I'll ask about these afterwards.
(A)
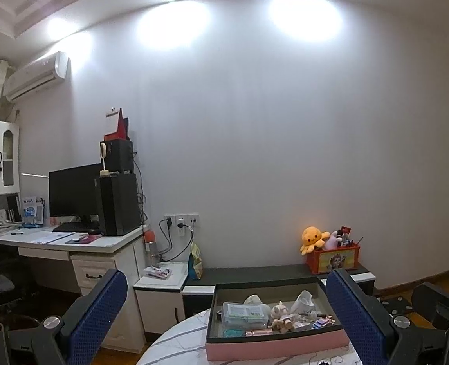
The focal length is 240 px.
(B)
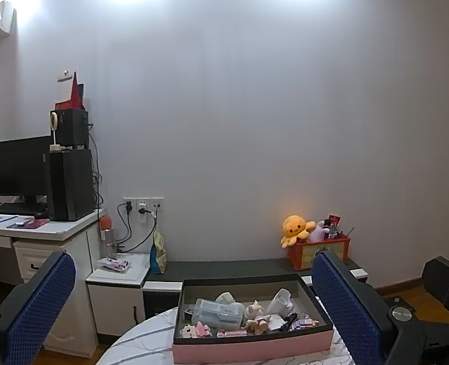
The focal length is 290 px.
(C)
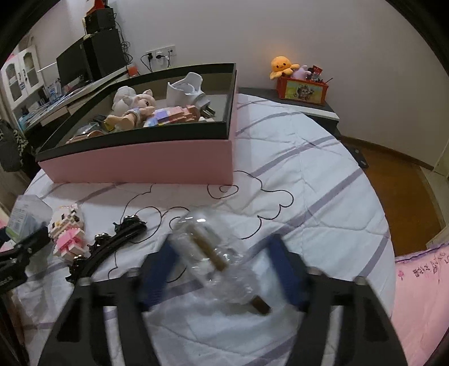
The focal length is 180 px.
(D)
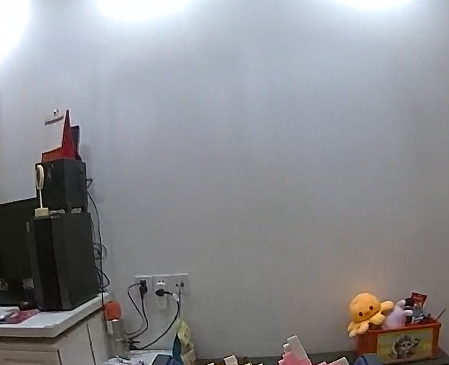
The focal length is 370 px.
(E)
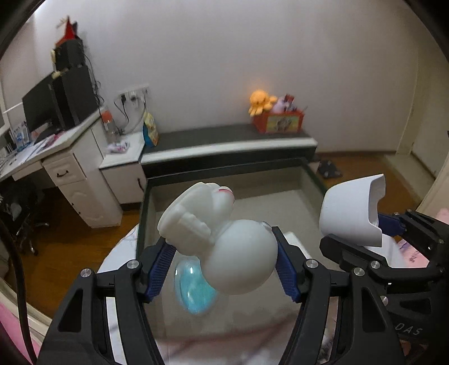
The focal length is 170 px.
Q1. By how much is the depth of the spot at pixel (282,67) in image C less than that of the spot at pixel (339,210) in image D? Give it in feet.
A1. 2.1

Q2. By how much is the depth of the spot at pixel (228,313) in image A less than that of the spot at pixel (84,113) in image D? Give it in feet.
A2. 4.0

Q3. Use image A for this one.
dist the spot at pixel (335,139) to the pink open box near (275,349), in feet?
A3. 4.8

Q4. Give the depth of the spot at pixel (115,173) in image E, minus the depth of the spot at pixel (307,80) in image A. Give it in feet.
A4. -2.0

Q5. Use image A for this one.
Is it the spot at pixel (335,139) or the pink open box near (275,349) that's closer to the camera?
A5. pink open box near (275,349)

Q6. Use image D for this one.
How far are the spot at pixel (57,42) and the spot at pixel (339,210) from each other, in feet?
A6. 5.3

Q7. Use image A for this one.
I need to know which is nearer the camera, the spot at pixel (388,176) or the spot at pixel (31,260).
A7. spot at pixel (388,176)

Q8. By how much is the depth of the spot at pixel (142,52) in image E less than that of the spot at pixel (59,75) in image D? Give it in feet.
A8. 3.0

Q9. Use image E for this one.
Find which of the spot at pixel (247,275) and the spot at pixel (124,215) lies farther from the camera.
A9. spot at pixel (124,215)

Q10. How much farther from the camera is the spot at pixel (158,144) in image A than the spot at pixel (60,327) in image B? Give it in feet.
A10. 1.5

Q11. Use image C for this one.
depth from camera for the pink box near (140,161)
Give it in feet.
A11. 0.4

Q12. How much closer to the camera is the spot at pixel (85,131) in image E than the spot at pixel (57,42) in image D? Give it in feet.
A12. 3.2

